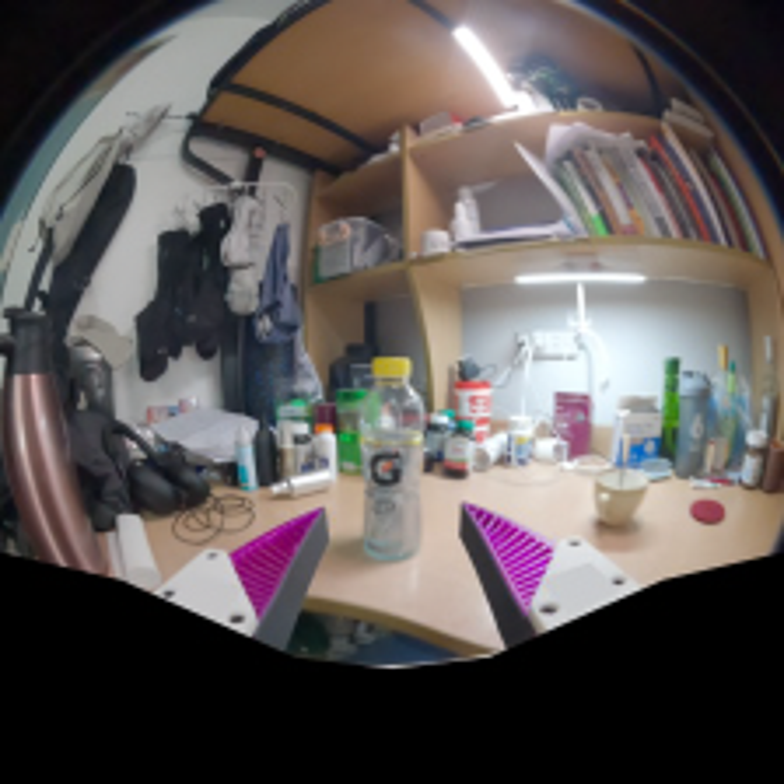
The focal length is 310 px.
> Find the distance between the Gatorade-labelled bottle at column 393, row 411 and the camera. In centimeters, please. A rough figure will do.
32cm.
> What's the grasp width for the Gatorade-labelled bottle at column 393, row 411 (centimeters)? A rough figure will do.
6cm.
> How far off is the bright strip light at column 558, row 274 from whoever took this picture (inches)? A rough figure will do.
21in.
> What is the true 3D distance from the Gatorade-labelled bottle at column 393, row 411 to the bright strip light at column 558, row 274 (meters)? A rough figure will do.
0.49m.
